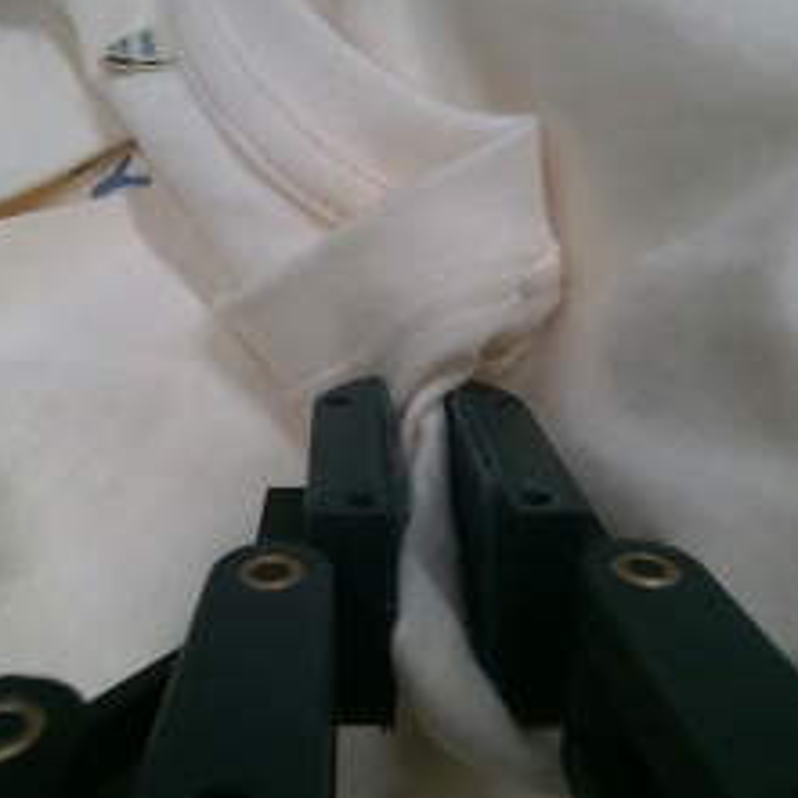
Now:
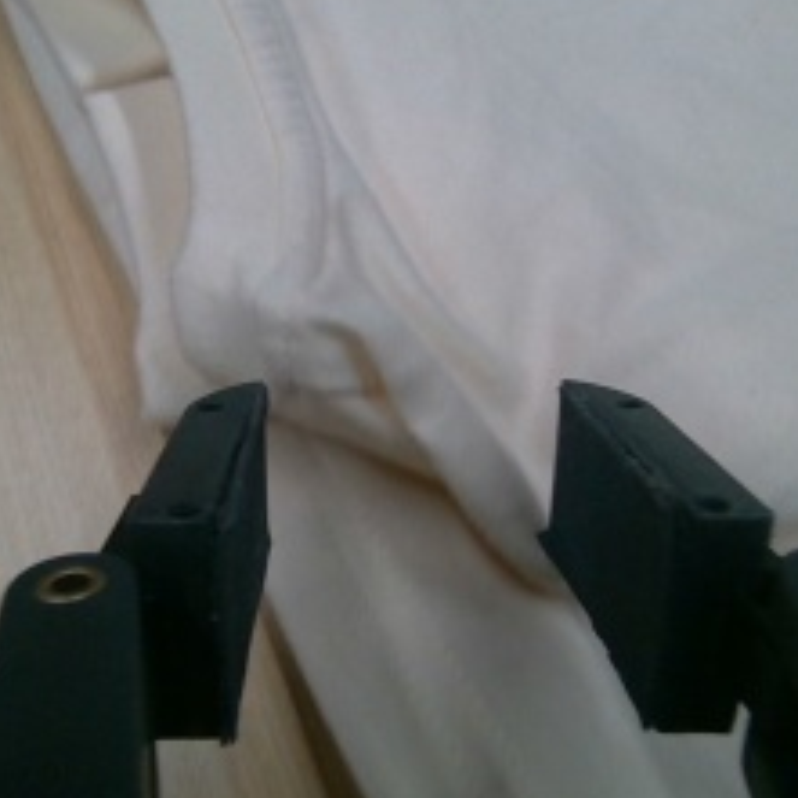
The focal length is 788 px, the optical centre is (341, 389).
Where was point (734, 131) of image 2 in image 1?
[195, 411]
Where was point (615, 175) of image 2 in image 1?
[7, 516]
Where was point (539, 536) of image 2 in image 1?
moved
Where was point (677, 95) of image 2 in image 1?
[121, 364]
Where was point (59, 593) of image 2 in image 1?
on the gripper
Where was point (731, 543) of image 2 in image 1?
on the gripper
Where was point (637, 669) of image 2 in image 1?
on the gripper
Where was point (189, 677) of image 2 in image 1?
on the gripper
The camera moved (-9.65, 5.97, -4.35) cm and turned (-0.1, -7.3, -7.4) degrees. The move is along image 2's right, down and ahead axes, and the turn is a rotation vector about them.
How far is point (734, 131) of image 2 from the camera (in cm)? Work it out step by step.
Match in image 1: (195, 411)
Lens distortion: small
Corrected for the turn = (195, 411) rotated by (0.1, 7.3, 7.4) degrees = (295, 397)
Shift in x = 295 − 734 = -439 px
Pixels from centre = 295 − 341 = -46 px
Depth = (focal length × move right − pixels from centre × move ahead) / shift = (788 × (-9.65) − (-46) × (-4.35)) / (-439) = (-7604.2 − 200.1) / (-439) = -7804.3 / (-439) = 17.8 cm
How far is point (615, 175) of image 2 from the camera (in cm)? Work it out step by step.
Match in image 1: (7, 516)
Lens distortion: small
Corrected for the turn = (7, 516) rotated by (0.1, 7.3, 7.4) degrees = (107, 473)
Shift in x = 107 − 615 = -508 px
Pixels from centre = 107 − 341 = -234 px
Depth = (focal length × move right − pixels from centre × move ahead) / shift = (788 × (-9.65) − (-234) × (-4.35)) / (-508) = (-7604.2 − 1017.9) / (-508) = -8622.1 / (-508) = 17.0 cm
